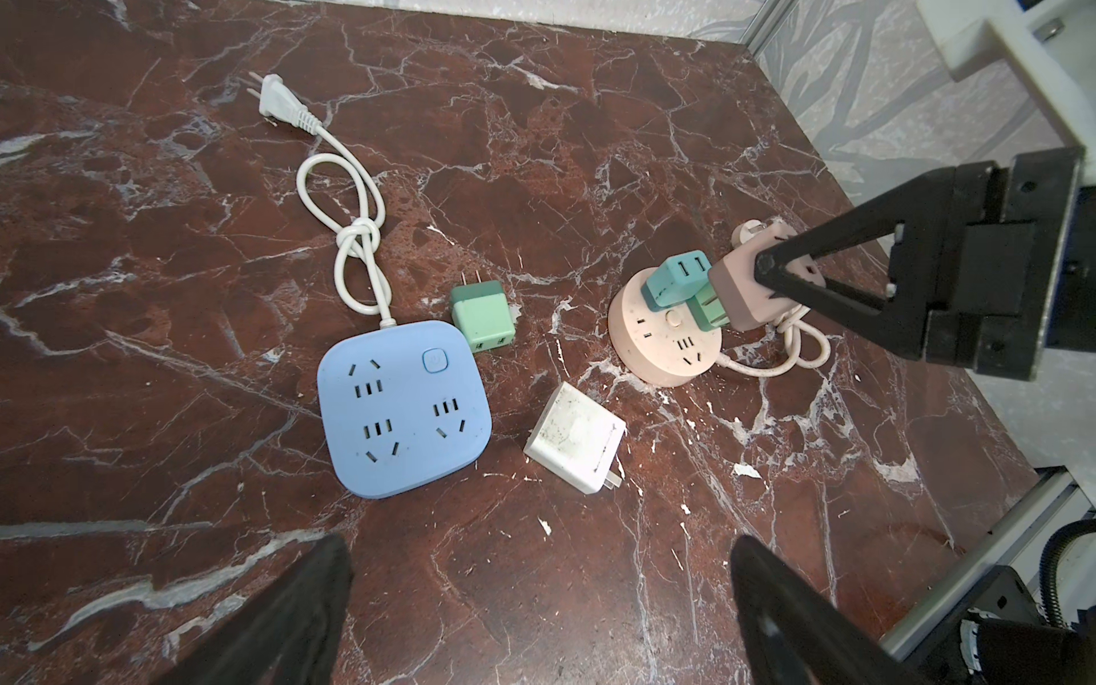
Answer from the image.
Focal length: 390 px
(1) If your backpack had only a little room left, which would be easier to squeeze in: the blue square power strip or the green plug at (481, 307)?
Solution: the green plug
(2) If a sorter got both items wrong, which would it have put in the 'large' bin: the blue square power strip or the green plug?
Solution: the green plug
